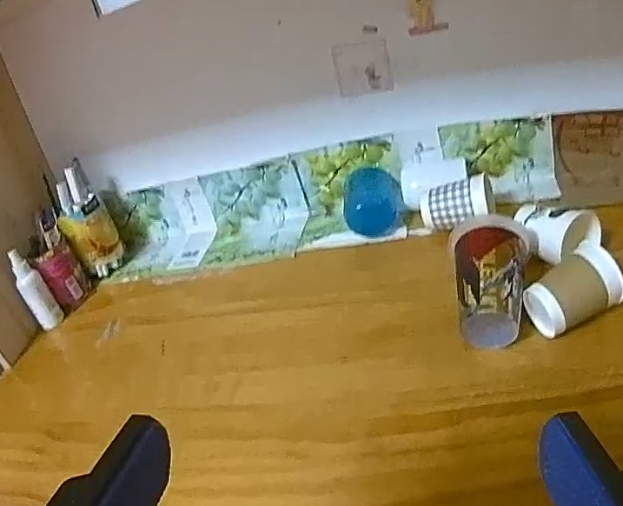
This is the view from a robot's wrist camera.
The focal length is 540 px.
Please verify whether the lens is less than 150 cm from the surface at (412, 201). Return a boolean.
True

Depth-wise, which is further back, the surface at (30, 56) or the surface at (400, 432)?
The surface at (30, 56)

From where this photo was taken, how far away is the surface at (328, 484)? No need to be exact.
Approximately 41 cm

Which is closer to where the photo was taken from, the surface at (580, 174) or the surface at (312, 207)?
The surface at (580, 174)

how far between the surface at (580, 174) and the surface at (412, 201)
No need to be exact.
Approximately 25 cm

